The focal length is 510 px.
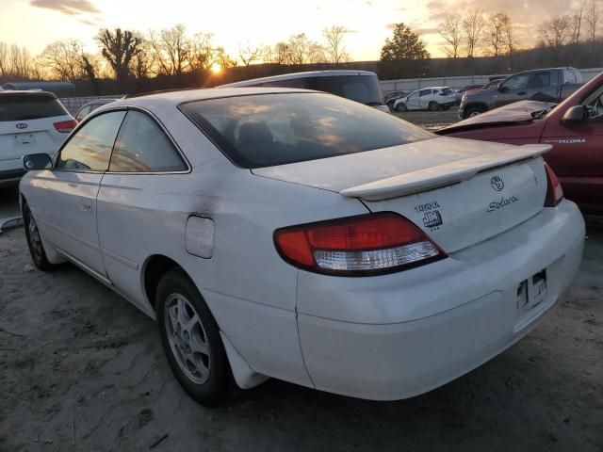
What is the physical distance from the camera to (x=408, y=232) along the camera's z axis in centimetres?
180

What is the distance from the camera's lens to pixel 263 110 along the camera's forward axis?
281cm

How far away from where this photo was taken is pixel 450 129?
17.5ft

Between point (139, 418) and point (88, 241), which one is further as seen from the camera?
point (88, 241)

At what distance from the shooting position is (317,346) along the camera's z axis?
5.87ft

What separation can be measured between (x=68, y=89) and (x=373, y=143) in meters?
56.9

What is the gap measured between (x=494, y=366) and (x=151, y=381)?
6.09 ft

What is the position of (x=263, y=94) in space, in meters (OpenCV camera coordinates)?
(-0.23, -0.79, 3.05)

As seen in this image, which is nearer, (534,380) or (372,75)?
(534,380)

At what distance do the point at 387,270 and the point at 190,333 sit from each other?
1.15 meters

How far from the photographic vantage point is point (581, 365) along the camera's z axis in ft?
8.70

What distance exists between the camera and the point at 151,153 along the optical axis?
2715 millimetres

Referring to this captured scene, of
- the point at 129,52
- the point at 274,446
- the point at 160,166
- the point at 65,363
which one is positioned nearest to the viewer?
the point at 274,446

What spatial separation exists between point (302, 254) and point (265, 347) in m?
0.43

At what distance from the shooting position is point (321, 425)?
2.34 metres

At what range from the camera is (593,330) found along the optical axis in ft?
9.89

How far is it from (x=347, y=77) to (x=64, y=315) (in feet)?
20.8

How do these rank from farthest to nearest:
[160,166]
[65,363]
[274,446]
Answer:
[65,363] → [160,166] → [274,446]

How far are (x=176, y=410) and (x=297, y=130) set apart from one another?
1.55m

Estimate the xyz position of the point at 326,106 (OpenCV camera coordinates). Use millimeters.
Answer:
(151, -723, 3084)

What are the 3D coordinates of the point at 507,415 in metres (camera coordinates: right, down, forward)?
(0.94, 0.86, 2.31)

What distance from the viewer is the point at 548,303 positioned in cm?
227

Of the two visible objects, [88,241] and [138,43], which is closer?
[88,241]
